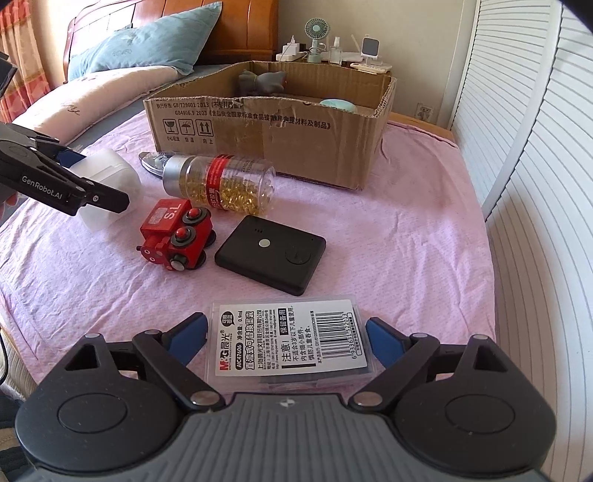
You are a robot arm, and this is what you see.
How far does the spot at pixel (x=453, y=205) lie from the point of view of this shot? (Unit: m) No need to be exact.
About 0.24 m
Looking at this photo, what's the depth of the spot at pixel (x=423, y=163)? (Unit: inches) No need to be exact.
About 12 in
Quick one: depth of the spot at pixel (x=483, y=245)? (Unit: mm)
About 207 mm
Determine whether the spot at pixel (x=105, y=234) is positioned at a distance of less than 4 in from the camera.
No
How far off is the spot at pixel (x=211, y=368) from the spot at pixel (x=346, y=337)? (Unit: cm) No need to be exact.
About 7 cm
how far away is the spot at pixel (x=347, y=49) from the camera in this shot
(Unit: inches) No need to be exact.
About 39 in
